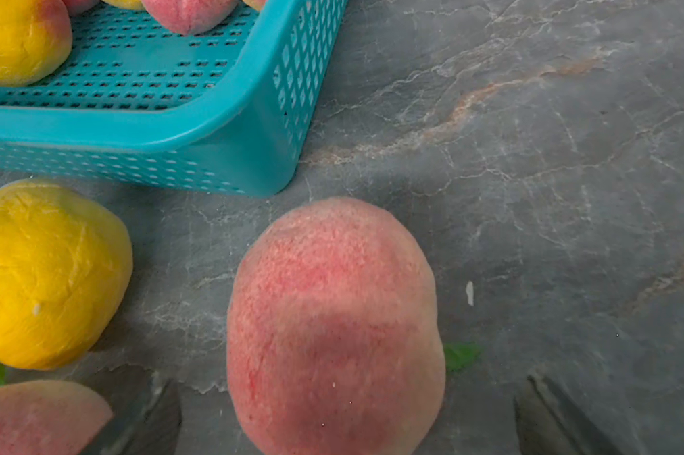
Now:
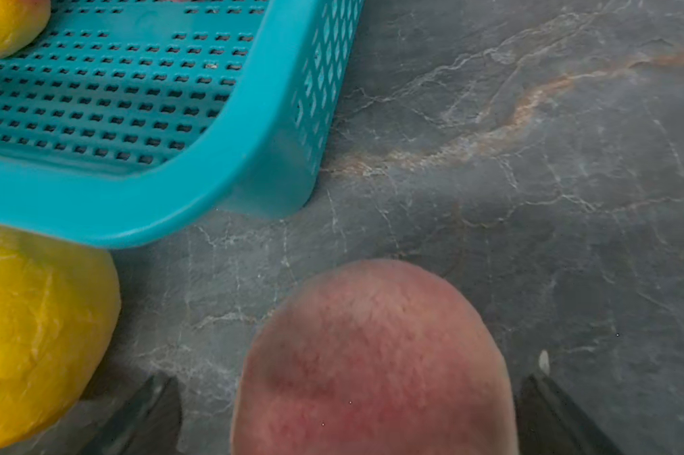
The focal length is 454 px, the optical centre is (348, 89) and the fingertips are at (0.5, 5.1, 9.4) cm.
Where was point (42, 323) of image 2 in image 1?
[77, 261]
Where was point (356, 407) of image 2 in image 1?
[316, 267]
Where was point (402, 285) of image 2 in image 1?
[353, 203]
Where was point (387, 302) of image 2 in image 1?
[341, 209]
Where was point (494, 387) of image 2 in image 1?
[414, 266]
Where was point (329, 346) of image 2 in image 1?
[299, 234]
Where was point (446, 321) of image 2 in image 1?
[382, 223]
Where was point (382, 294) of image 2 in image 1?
[338, 206]
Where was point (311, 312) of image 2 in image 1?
[288, 219]
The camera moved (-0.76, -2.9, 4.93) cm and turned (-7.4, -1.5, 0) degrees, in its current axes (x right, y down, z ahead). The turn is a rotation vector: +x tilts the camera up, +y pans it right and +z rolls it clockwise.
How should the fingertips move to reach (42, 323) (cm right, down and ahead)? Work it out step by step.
Same point in image 1: (77, 261)
Lens distortion: small
Corrected for the turn = (77, 261) rotated by (7.4, 1.5, 0) degrees = (103, 195)
Shift in y = 195 - 323 = -128 px
Pixels from centre = 195 - 89 = 106 px
Depth = (focal length × move down - pixels from centre × move ahead) / shift = (454 × (-2.9) - 106 × 4.93) / (-128) = (-1316.6 - 522.58) / (-128) = -1839.18 / (-128) = 14.4 cm
Right of the camera ≈ -9.7 cm
Down from the camera ≈ 6.9 cm
From the fingertips = (right, down, depth) - fingertips = (-9.7, 6.9, 14.4) - (0.5, 5.1, 9.4) = (-10.2, 1.8, 5.0) cm
Between the fingers? no
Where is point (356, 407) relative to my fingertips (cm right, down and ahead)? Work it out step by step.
Same point in image 1: (316, 267)
Lens distortion: small
Corrected for the turn = (316, 267) rotated by (7.4, 1.5, 0) degrees = (329, 202)
Shift in y = 202 - 407 = -205 px
Pixels from centre = 202 - 89 = 113 px
Depth = (focal length × move down - pixels from centre × move ahead) / shift = (454 × (-2.9) - 113 × 4.93) / (-205) = (-1316.6 - 557.09) / (-205) = -1873.69 / (-205) = 9.1 cm
Right of the camera ≈ 0.2 cm
Down from the camera ≈ 6.0 cm
From the fingertips = (right, down, depth) - fingertips = (0.2, 6.0, 9.1) - (0.5, 5.1, 9.4) = (-0.3, 0.9, -0.3) cm
Between the fingers? yes
